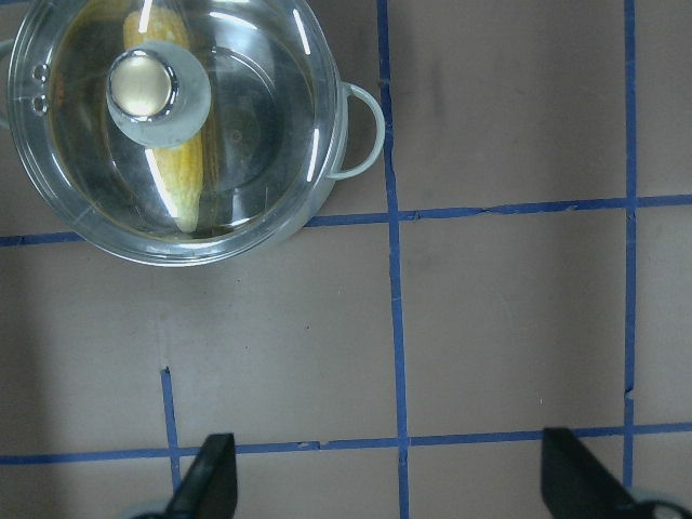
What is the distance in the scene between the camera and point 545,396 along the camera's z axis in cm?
51.8

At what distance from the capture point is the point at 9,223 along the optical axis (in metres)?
0.513

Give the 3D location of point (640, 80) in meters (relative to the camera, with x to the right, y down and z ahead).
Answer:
(0.280, -0.172, 0.479)

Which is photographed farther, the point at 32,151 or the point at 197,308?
the point at 197,308

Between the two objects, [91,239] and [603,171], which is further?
[603,171]

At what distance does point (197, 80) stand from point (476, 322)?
1.131 ft

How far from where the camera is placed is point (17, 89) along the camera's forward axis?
366mm

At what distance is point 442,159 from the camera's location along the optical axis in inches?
19.41

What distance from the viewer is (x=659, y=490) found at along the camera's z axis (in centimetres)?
52.7

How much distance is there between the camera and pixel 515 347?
0.513 meters

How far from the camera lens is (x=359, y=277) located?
0.509 meters

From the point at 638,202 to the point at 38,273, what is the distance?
1.999 ft

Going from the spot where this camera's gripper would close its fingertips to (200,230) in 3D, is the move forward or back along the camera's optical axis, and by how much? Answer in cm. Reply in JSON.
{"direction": "forward", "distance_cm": 26.9}

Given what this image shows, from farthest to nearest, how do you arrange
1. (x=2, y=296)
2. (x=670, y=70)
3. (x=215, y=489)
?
(x=2, y=296), (x=670, y=70), (x=215, y=489)

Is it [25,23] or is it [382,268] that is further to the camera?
[382,268]

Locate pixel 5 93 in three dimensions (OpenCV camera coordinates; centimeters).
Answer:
(-33.9, -16.5, 49.5)

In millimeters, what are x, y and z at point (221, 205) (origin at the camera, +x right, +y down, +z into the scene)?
(-111, -47, 437)

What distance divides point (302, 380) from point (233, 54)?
32.0 cm

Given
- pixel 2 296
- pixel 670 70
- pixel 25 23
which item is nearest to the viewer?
pixel 25 23

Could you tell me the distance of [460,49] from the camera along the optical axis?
1.576ft

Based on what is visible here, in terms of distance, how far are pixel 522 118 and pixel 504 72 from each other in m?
0.047

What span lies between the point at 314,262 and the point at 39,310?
0.957 feet

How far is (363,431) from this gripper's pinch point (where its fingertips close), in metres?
0.388

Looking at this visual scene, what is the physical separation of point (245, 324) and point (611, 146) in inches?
15.87

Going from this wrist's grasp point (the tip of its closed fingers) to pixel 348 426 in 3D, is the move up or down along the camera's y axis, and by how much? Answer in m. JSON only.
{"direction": "down", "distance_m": 0.118}

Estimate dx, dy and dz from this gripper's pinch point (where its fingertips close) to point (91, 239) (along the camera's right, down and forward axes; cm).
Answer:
(-20.6, -7.3, 22.0)

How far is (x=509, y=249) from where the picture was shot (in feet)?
1.646
